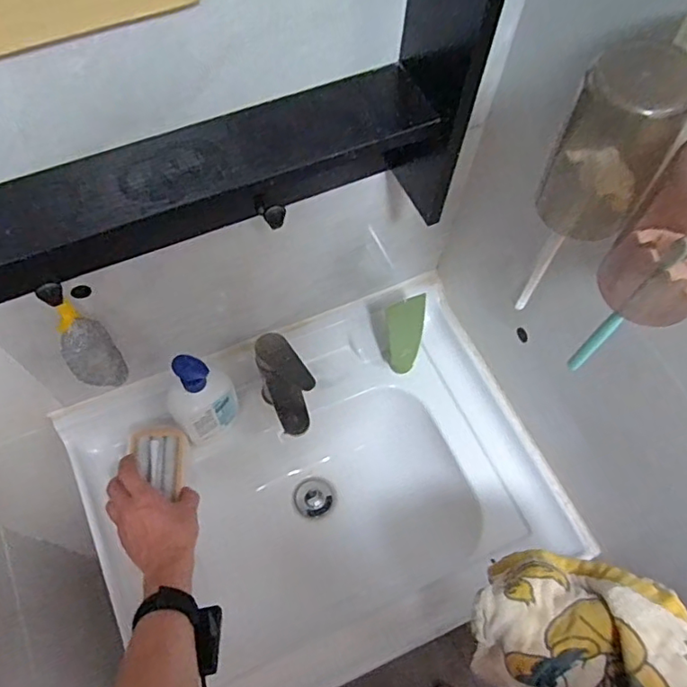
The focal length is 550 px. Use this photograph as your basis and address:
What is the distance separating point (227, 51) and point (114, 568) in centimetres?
60.4

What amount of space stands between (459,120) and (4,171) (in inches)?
14.48

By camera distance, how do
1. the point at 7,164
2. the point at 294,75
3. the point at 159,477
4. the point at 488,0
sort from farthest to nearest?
1. the point at 159,477
2. the point at 294,75
3. the point at 7,164
4. the point at 488,0

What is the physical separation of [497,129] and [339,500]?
576mm

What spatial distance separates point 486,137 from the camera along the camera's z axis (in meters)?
0.665

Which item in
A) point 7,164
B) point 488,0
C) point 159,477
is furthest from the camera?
point 159,477

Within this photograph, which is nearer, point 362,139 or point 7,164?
point 7,164

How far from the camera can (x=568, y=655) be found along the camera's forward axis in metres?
0.446

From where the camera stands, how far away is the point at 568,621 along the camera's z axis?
0.458 metres

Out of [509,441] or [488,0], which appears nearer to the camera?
[488,0]

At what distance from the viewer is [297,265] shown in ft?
2.754

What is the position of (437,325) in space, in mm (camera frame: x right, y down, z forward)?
(147, -23, 886)

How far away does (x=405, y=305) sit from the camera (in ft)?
2.539

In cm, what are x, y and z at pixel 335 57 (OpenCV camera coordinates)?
(-0.7, -23.4, 48.9)

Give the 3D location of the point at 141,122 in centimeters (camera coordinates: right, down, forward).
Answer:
(-16.4, -17.4, 46.3)

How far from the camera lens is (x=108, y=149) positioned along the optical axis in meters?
0.467

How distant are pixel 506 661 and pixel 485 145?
55.1 cm

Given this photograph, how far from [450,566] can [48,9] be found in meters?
0.744

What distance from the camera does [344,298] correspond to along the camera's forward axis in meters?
0.878

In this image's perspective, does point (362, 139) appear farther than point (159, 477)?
No

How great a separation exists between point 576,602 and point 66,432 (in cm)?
66.5

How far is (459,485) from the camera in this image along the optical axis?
803mm

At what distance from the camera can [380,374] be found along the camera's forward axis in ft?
2.876
